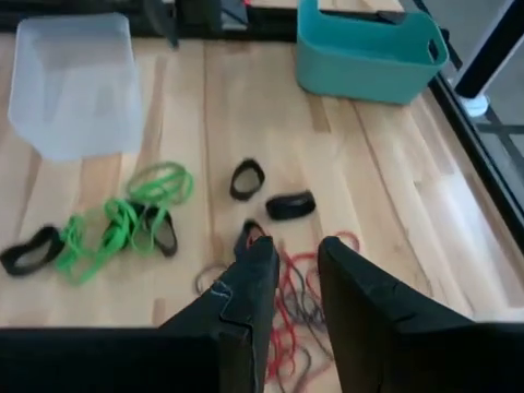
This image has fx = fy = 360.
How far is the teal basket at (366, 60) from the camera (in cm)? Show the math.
Actual size: about 19.9 cm
Edge pixels: (297, 45), (444, 62)
Size in the image = sqrt((444 - 297)^2 + (62 - 45)^2) = 148 px
Depth = focal length * actual size / size in the image = 360 * 19.9 / 148 = 48.4 cm
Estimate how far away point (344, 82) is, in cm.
48.3
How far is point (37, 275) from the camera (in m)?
0.323
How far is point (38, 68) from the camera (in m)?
0.451
